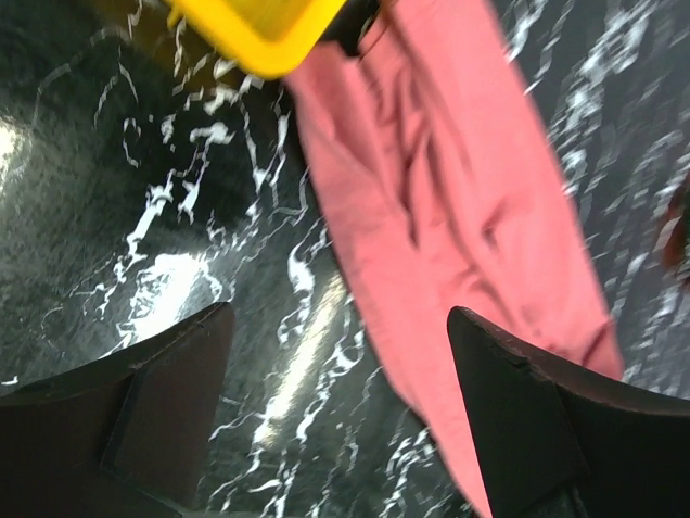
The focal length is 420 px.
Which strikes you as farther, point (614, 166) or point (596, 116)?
point (614, 166)

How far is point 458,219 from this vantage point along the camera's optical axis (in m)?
0.33

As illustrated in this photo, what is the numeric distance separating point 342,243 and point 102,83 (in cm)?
16.2

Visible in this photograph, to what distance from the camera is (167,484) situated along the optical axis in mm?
96

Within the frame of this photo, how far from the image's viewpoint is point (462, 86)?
308mm

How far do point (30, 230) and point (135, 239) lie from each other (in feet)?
0.15

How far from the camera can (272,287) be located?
27.5 centimetres

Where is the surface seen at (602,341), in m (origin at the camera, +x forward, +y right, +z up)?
(0.464, 0.287, -0.092)

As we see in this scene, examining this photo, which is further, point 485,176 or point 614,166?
point 614,166

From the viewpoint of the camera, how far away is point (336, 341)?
1.013 ft

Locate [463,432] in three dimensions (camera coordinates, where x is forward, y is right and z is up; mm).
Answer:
(389, 110, -161)

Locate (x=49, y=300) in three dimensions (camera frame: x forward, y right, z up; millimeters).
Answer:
(215, -152, -21)

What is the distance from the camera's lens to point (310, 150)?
257 mm

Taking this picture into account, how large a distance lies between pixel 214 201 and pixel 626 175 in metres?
0.43

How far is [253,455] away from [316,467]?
57mm

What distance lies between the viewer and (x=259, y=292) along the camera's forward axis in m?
0.27

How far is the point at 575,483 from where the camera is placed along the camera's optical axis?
0.223 feet

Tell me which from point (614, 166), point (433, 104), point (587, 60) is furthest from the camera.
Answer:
point (614, 166)

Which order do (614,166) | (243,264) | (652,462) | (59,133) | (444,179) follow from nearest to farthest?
(652,462), (59,133), (243,264), (444,179), (614,166)

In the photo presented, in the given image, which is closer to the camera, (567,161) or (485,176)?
(485,176)

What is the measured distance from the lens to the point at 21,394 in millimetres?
71

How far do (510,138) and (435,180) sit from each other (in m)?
0.09

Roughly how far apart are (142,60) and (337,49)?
0.366 ft
